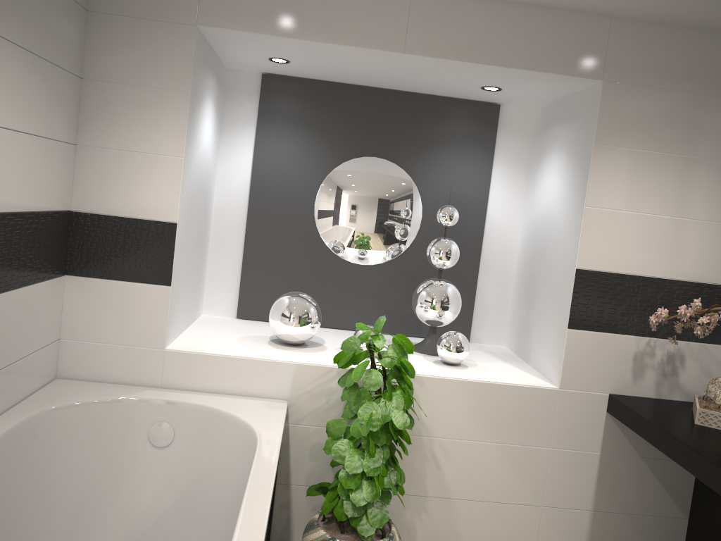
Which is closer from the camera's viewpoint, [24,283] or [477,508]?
[24,283]

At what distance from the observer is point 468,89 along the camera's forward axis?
3.28 metres

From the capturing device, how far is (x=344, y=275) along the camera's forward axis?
359 centimetres

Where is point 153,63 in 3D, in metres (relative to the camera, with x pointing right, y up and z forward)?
(-0.88, 0.79, 2.64)

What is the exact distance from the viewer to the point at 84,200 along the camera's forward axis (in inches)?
105

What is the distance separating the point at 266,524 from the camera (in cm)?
171

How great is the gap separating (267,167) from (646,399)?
2257 millimetres

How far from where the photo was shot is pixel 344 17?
2.68 meters

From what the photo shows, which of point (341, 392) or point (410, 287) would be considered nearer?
point (341, 392)

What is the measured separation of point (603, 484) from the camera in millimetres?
2909

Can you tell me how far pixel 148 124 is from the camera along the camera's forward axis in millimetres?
2661

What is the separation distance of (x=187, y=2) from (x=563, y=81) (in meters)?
1.70

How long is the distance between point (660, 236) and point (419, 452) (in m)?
1.47

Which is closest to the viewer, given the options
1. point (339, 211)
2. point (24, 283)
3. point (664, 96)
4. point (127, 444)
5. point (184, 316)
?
point (24, 283)

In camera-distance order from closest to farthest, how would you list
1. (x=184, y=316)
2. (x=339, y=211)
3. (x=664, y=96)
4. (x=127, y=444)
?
(x=127, y=444), (x=664, y=96), (x=184, y=316), (x=339, y=211)

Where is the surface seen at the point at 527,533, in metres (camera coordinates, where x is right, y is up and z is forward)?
(0.77, -1.32, 2.90)

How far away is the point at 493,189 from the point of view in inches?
143

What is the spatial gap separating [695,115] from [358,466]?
2.13m

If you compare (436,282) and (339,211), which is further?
(339,211)

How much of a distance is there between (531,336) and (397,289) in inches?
31.4

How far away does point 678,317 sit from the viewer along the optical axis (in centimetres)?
269

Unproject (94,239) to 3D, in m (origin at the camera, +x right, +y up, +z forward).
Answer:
(-1.14, 0.05, 2.68)

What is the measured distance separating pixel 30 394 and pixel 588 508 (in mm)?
2493
